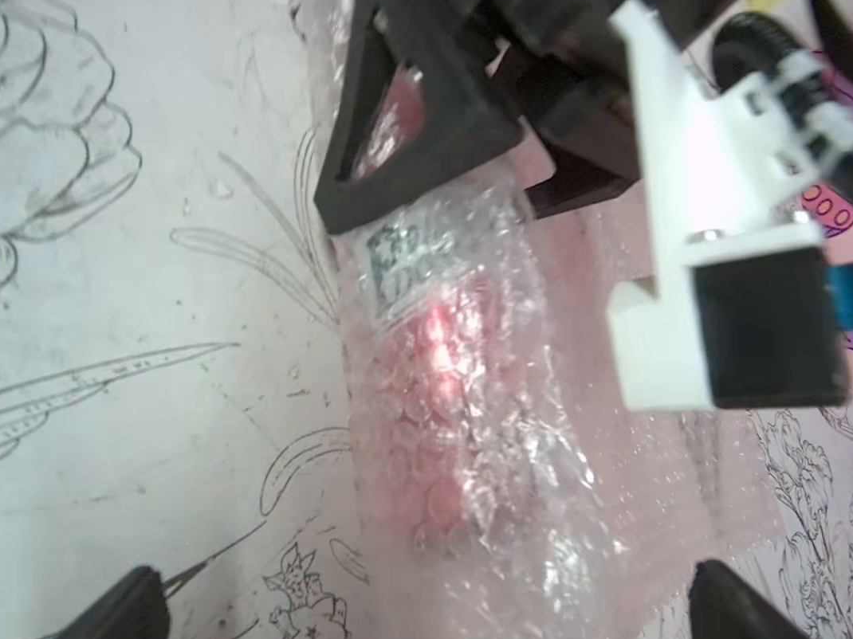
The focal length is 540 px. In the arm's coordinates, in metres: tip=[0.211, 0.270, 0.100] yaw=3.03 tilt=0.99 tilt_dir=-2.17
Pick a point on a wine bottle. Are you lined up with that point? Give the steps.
Wine bottle: at (444, 360)
Spot straight below the gripper: (254, 558)
Offset right in the picture ≈ 0.033 m
Offset up in the picture ≈ 0.053 m
Picture right, in the arm's axes = (cos(yaw), sin(yaw)) = (cos(3.03), sin(3.03)) = (-0.994, 0.111)
Picture up, in the arm's axes = (-sin(yaw), cos(yaw)) = (-0.111, -0.994)
Move = offset right × picture right + offset up × picture up = 0.033 × (-0.994, 0.111) + 0.053 × (-0.111, -0.994) = (-0.039, -0.049) m
Target = tip + move = (0.211, 0.270) + (-0.039, -0.049) = (0.172, 0.221) m
Length of the move = √((-0.039)² + (-0.049)²) = 0.063 m
Lined up (within 0.02 m)? 0.063 ≥ 0.02, so no
